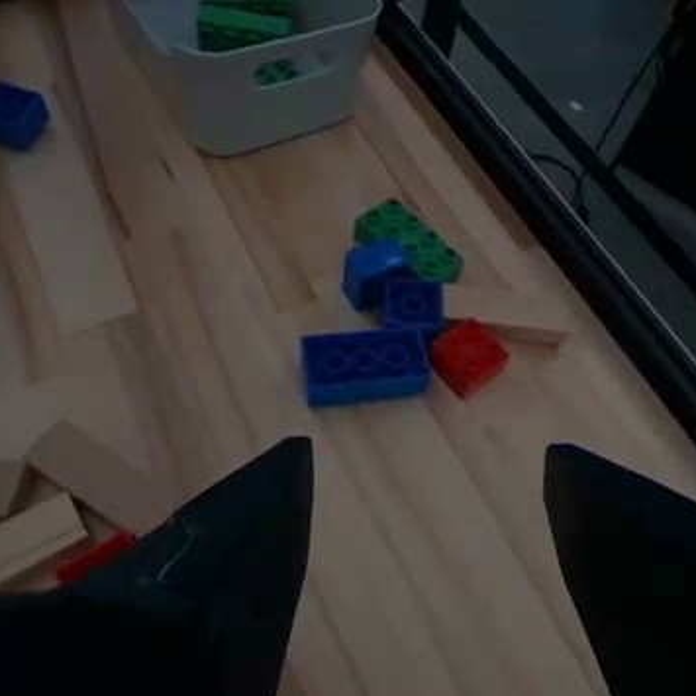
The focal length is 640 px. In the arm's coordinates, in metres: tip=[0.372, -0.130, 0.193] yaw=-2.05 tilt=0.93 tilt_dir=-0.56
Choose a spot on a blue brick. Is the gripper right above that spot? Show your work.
Blue brick: pixel (363, 365)
Where the gripper would land: (349, 645)
Gap right in the image ≈ 0.003 m
Gap up in the image ≈ 0.133 m
Image right, in the arm's axes = (cos(yaw), sin(yaw)) = (cos(-2.05), sin(-2.05)) = (-0.461, -0.887)
Image up, in the arm's axes = (-sin(yaw), cos(yaw)) = (0.887, -0.461)
Move = gap right · image right + gap up · image up = 0.003 · (-0.461, -0.887) + 0.133 · (0.887, -0.461) = (0.117, -0.064) m
Goal = tip + move = (0.372, -0.130) + (0.117, -0.064) = (0.489, -0.194) m
Distance to move = √(0.117² + (-0.064)²) = 0.133 m
Lined up (within 0.02 m)? 0.133 ≥ 0.02, so no
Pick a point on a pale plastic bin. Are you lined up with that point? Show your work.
Pale plastic bin: pixel (238, 116)
Where the gripper would land: (349, 645)
Gap right in the image ≈ -0.080 m
Gap up in the image ≈ 0.295 m
Image right, in the arm's axes = (cos(yaw), sin(yaw)) = (cos(-2.05), sin(-2.05)) = (-0.461, -0.887)
Image up, in the arm's axes = (-sin(yaw), cos(yaw)) = (0.887, -0.461)
Move = gap right · image right + gap up · image up = -0.080 · (-0.461, -0.887) + 0.295 · (0.887, -0.461) = (0.299, -0.065) m
Goal = tip + move = (0.372, -0.130) + (0.299, -0.065) = (0.671, -0.195) m
Distance to move = √(0.299² + (-0.065)²) = 0.306 m
Lined up (within 0.02 m)? 0.306 ≥ 0.02, so no
